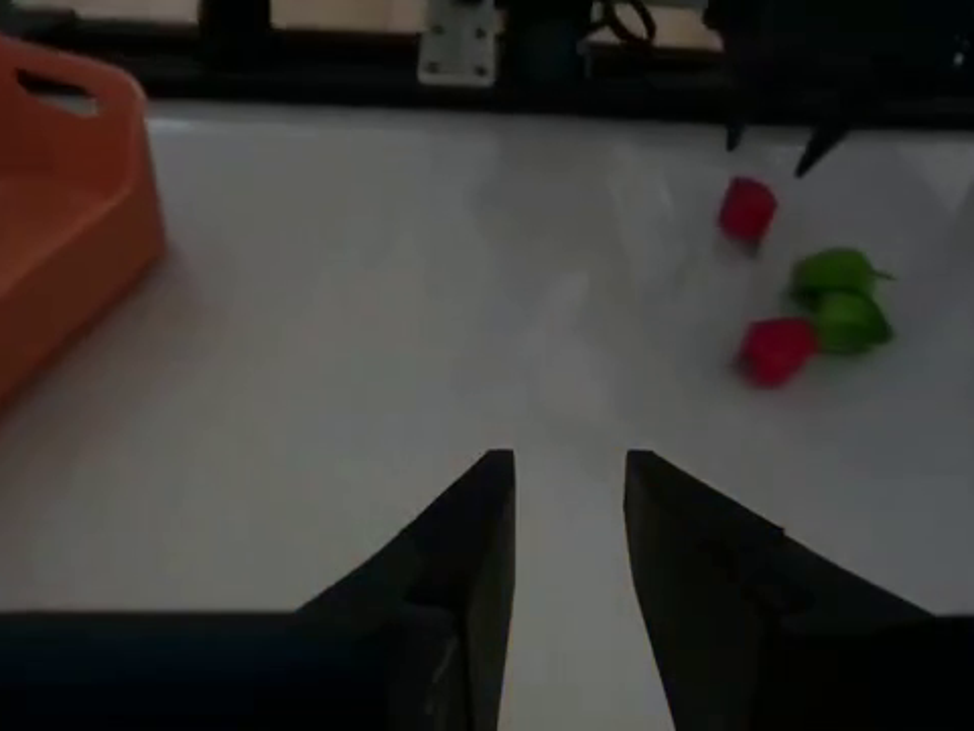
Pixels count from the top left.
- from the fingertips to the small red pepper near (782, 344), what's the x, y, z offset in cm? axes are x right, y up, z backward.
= [10.8, 3.1, -18.4]
